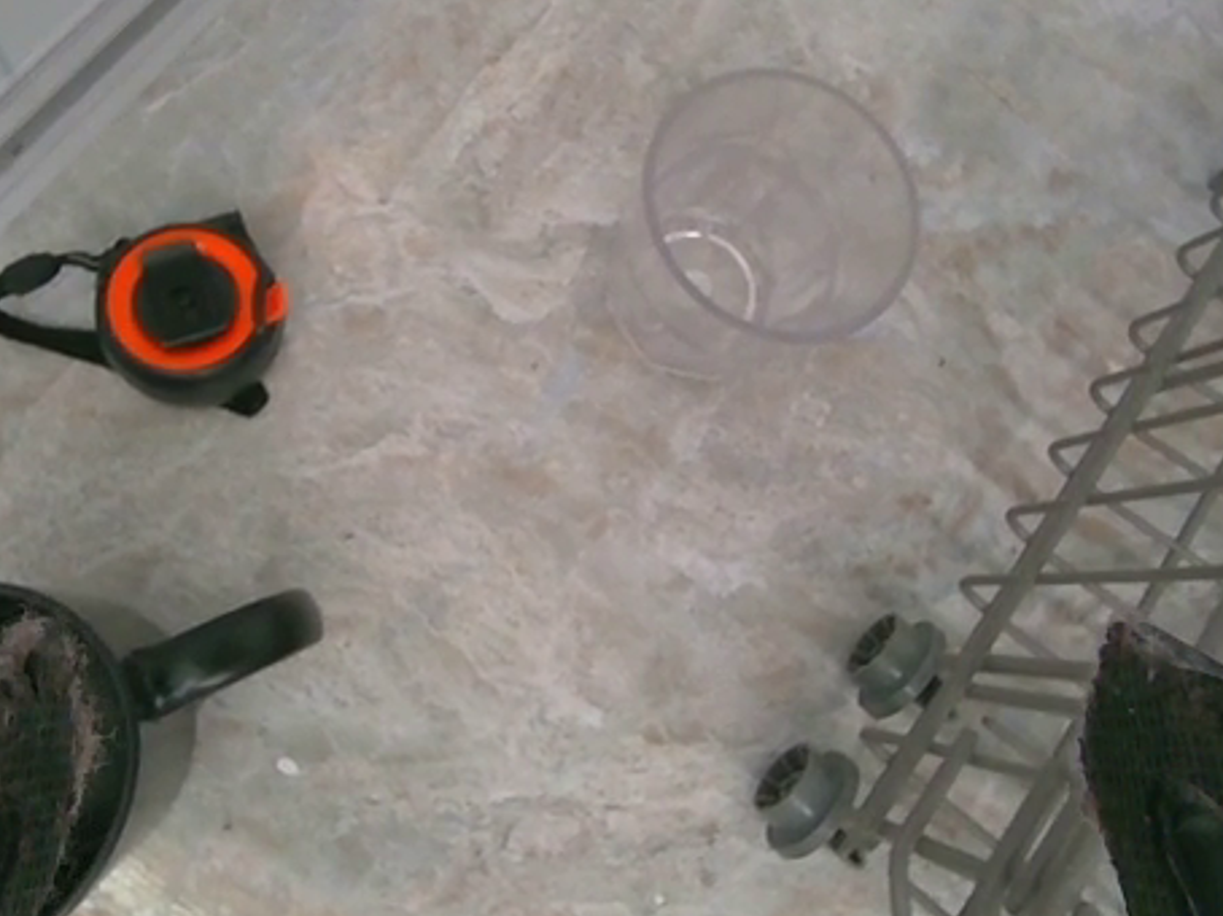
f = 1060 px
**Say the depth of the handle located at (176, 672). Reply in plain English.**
The handle located at (176, 672) sits 0.25 meters from the camera.

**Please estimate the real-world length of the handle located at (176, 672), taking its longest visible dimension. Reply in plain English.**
The true length of the handle located at (176, 672), not its pixel size, is 0.05 meters.

